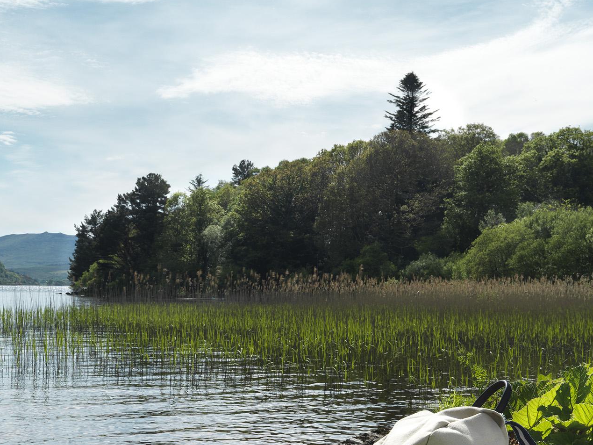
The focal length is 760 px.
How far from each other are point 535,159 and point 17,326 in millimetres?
45526

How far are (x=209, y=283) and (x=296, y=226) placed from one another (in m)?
24.8

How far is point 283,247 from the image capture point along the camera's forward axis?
54633 millimetres

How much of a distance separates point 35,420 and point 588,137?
179 feet

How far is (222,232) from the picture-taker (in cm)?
6055

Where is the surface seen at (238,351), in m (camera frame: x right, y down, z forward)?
(-1.52, 3.36, 19.49)

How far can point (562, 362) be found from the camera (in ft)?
50.0

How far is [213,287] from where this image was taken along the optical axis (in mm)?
34362

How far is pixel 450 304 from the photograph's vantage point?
822 inches

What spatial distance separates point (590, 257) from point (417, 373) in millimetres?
23581

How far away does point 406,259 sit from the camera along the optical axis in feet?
171

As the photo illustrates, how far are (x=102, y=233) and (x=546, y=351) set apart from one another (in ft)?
184

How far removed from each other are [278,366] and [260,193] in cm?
4053

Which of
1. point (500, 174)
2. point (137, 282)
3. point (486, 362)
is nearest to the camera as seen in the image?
point (486, 362)

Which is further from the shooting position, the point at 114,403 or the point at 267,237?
the point at 267,237

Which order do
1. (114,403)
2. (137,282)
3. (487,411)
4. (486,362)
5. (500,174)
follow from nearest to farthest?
1. (487,411)
2. (114,403)
3. (486,362)
4. (137,282)
5. (500,174)

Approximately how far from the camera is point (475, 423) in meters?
3.21

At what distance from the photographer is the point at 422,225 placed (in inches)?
2109

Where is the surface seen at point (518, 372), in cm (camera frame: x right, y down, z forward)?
(386, 273, 1429)

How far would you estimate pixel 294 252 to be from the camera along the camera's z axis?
54.4 meters

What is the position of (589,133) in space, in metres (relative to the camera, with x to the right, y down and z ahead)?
(20.18, -5.85, 60.46)

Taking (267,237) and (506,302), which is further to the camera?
(267,237)

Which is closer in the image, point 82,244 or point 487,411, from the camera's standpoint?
point 487,411
